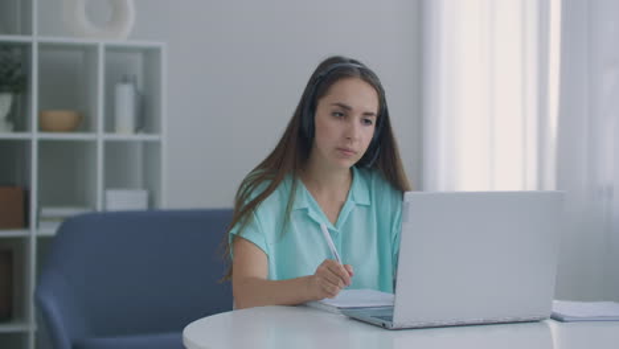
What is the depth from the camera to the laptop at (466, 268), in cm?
145.4
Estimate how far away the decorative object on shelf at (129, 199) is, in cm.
343.0
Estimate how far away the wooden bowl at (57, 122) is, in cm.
338.3
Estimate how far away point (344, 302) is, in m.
1.66
